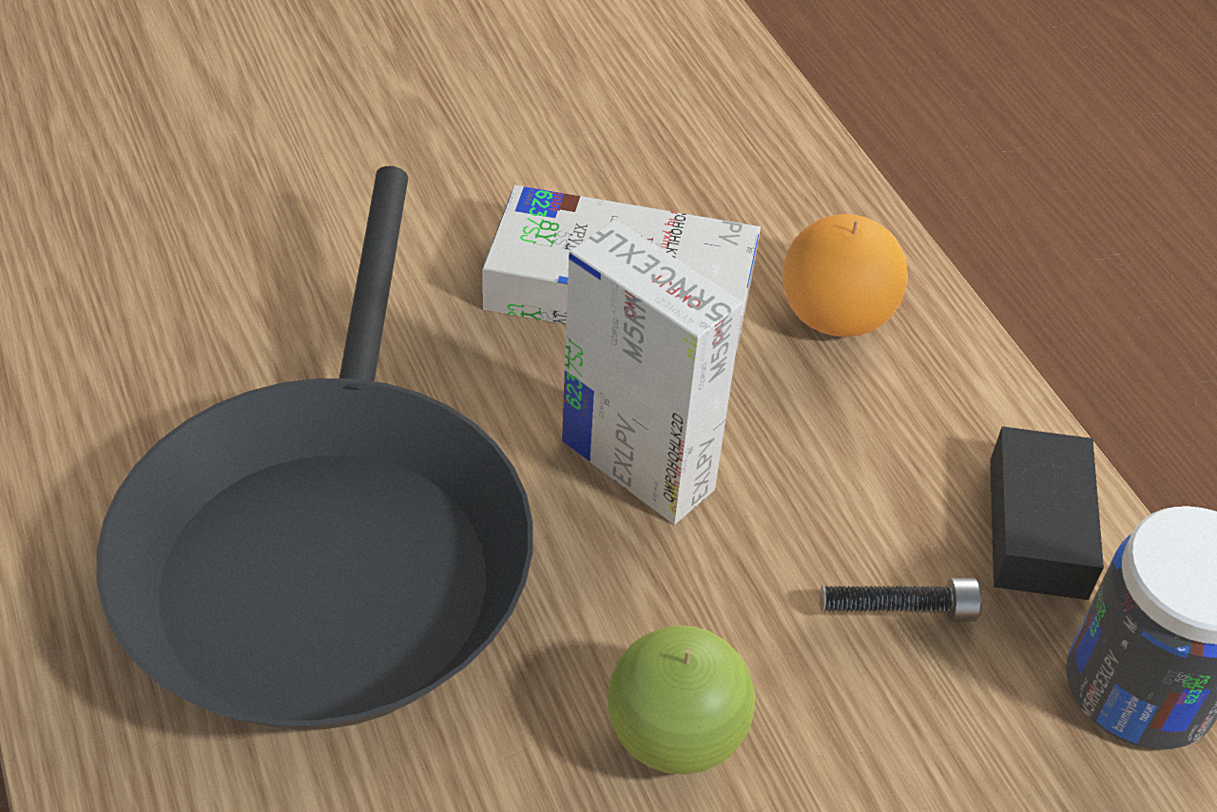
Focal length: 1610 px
A grasp on the block at <1045, 513> requires a jaw opening of about 6.1 centimetres.
Relative to the camera, the bolt at <907, 599> sits at a depth of 92.1 centimetres.
The range from the camera to the block at <1045, 513> is 94.7 centimetres.
